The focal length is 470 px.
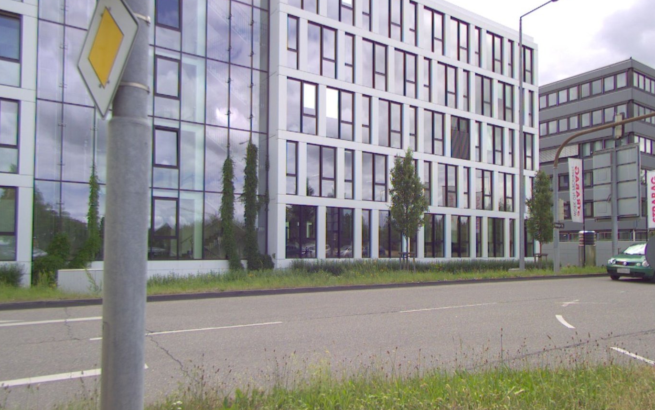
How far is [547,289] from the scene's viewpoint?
13513mm

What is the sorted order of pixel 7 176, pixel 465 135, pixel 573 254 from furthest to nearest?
pixel 573 254 → pixel 465 135 → pixel 7 176

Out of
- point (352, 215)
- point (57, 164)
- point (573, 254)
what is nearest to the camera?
point (57, 164)

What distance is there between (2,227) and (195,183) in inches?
355

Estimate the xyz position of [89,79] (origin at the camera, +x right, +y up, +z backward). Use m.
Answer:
(-1.00, 0.51, -2.01)

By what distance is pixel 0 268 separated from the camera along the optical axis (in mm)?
18208

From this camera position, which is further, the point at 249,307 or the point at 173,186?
the point at 173,186

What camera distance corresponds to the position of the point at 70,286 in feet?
37.4

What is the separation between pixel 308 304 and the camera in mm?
9966

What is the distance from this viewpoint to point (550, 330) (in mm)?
7673

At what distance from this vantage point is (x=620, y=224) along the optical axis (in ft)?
167

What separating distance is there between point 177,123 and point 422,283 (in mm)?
16520

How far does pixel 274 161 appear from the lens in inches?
1048

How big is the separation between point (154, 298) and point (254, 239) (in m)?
16.0

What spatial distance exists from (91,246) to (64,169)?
5004 millimetres

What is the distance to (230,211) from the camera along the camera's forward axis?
85.2 feet

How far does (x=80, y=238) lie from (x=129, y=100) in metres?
23.9

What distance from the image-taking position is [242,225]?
87.9 ft

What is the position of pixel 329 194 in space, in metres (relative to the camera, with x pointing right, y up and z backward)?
(0.14, 0.60, -28.44)

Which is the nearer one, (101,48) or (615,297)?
(101,48)

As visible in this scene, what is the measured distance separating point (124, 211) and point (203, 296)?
9.37 metres

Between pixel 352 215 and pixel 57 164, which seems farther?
pixel 352 215

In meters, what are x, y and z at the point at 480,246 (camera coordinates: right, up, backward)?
(11.74, -3.06, -35.88)
